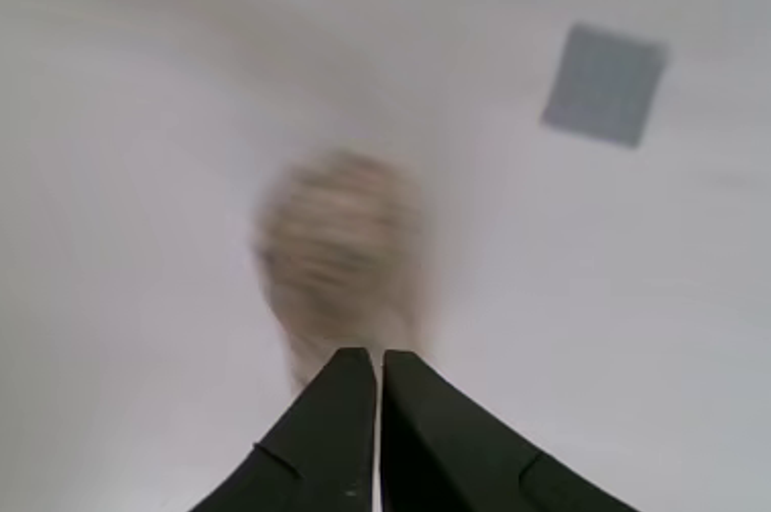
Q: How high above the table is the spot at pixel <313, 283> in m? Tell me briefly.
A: The spot at pixel <313, 283> is 0.000 metres above the table.
